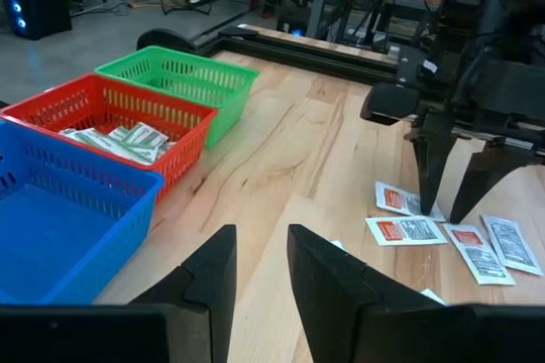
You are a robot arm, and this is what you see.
From the hand camera's perspective, the thin white packet at pixel (491, 273) is offset from the gripper centerline by 3.8 inches down.
The left-right offset of the thin white packet at pixel (491, 273) with respect to the end effector is 7.5 inches right.
Only counting the approach direction, the blue bin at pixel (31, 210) is forward of the fingertip plane by 5.5 inches.
Projected onto the approach axis, the distance from the fingertips to the thin white packet at pixel (491, 273) comes to 4.7 inches.
To center on the blue bin, the arm must translate left.
